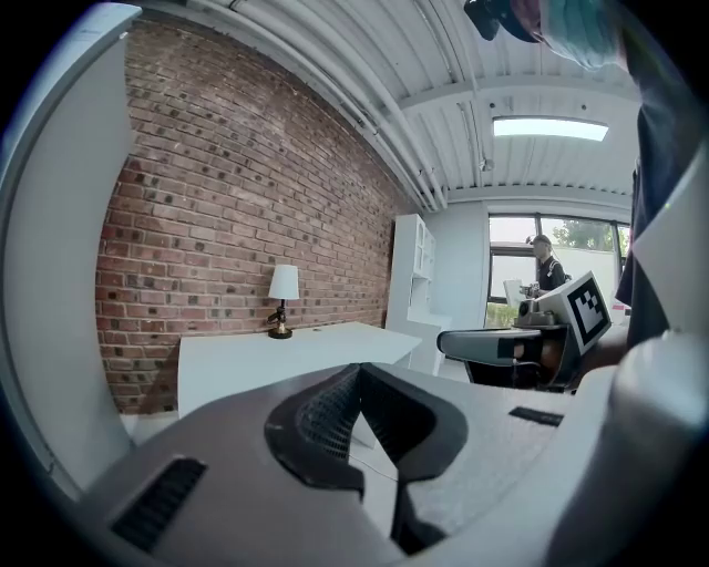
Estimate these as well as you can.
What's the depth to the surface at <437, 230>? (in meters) About 2.87 m.
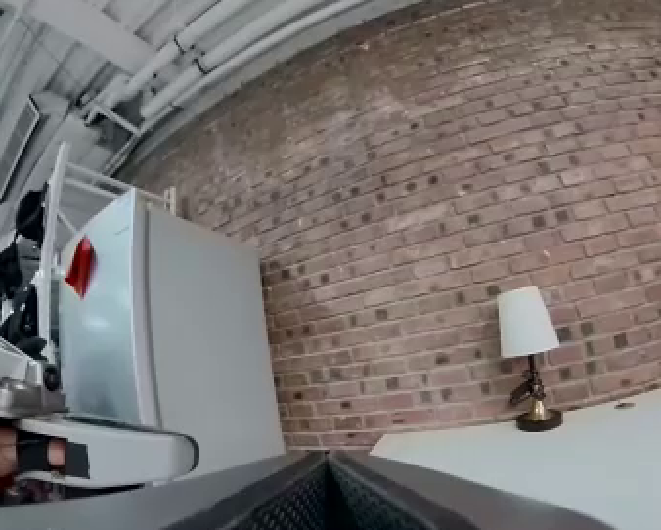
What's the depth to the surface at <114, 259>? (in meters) About 0.66 m.
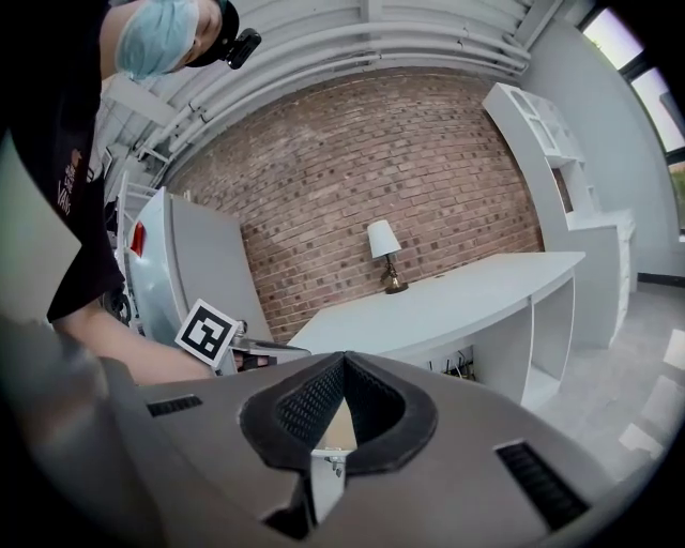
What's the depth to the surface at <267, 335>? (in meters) About 0.97 m.
